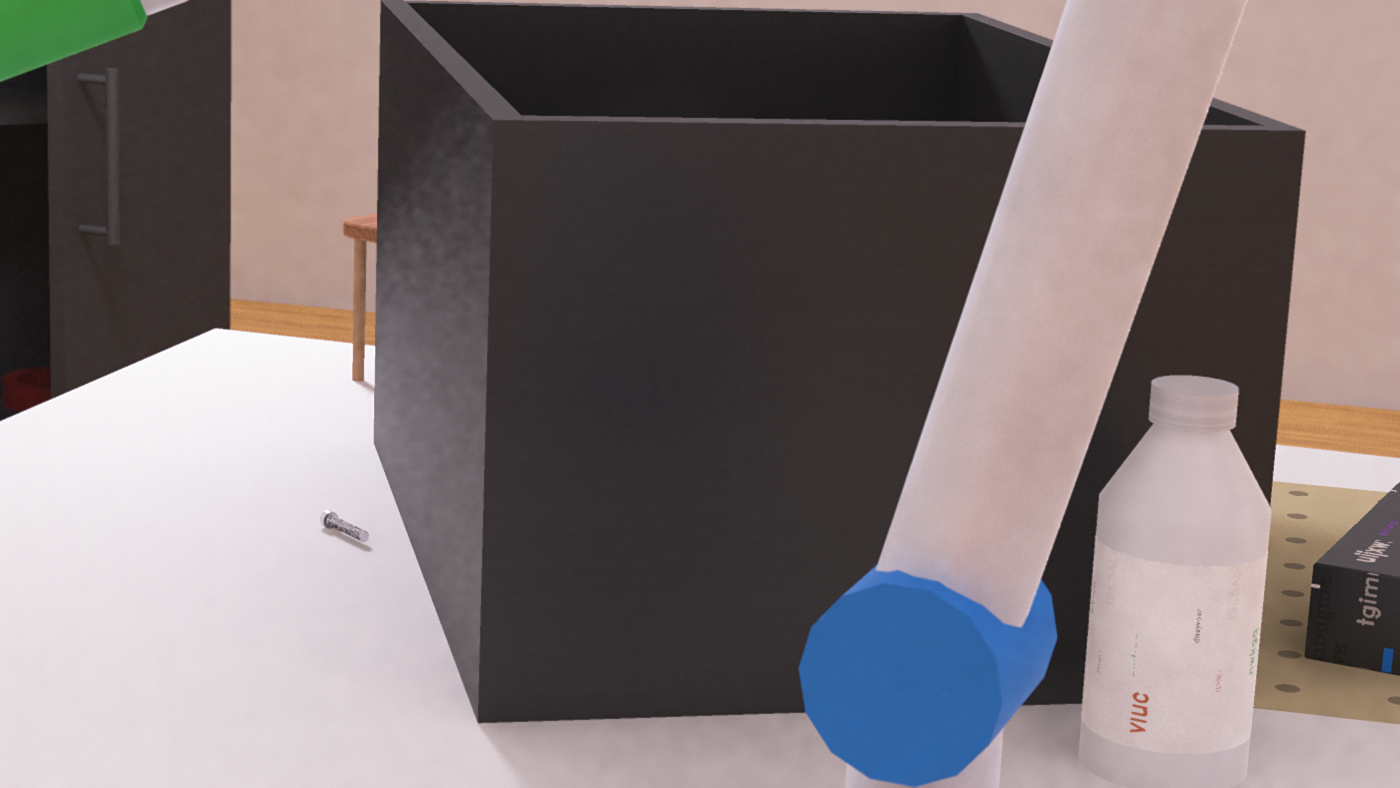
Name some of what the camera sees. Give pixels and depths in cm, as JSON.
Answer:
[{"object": "bolt", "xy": [341, 525], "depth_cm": 122.8}]

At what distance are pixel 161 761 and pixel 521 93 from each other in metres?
0.49

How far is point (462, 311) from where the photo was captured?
104.1 cm

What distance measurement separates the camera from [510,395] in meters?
0.98

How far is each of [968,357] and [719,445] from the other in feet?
0.89

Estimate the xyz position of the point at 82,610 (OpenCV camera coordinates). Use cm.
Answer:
(-24.8, 8.7, 111.4)

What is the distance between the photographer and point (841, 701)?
75.7 centimetres

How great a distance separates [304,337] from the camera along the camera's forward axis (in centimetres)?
453.1

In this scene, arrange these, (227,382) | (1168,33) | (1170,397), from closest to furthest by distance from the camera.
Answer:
(1168,33), (1170,397), (227,382)

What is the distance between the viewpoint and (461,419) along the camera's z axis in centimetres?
104.6

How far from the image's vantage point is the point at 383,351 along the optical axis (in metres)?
1.33

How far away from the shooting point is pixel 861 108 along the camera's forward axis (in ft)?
4.55

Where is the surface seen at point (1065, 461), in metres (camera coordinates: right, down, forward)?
(0.098, 0.018, 0.742)

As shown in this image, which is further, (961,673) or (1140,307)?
(1140,307)

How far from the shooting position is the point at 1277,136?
3.337 feet

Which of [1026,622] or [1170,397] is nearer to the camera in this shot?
[1026,622]

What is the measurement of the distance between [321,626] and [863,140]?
30.3cm

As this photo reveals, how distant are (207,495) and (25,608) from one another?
18.0cm
